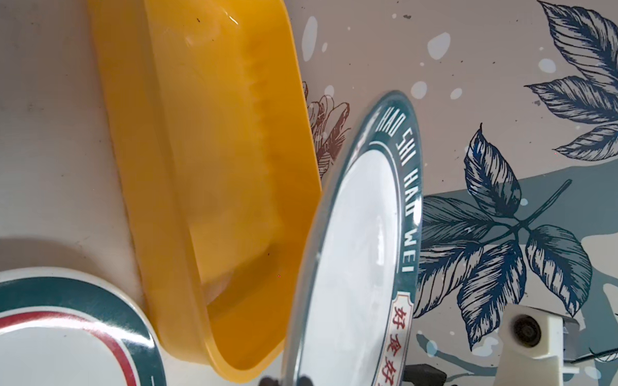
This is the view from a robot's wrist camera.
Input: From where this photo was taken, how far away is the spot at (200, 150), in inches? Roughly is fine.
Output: 13 in
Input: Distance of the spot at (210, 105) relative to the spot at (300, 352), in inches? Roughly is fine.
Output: 13 in
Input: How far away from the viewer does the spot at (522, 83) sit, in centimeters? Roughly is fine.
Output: 49 cm
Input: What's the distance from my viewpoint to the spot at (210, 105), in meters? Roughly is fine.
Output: 0.37 m
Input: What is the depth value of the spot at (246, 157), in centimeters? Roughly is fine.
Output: 41 cm
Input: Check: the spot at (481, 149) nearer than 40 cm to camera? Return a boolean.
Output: False
